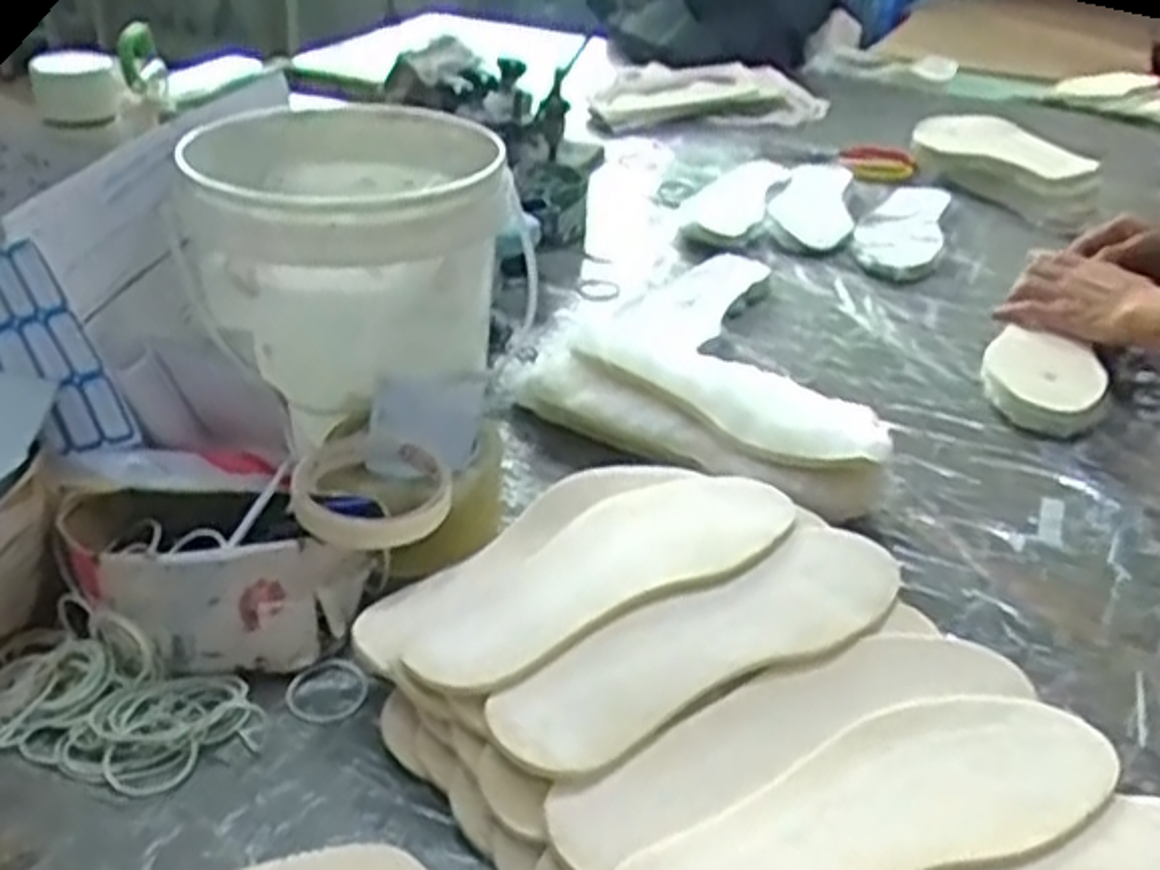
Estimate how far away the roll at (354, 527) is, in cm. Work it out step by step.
Opposite edges: (290, 492), (451, 492)
True span ≈ 9.0 cm
Span in pixels = 451 - 290 = 161 px
Focal length ≈ 1140 px
Depth = focal length * true span / span in pixels = 1140 * 9.0 / 161 = 63.7 cm
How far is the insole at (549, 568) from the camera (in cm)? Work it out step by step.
Opposite edges: (376, 671), (759, 481)
True span ≈ 23.1 cm
Span in pixels = sqrt((759 - 376)^2 + (671 - 481)^2) = 428 px
Depth = focal length * true span / span in pixels = 1140 * 23.1 / 428 = 61.5 cm
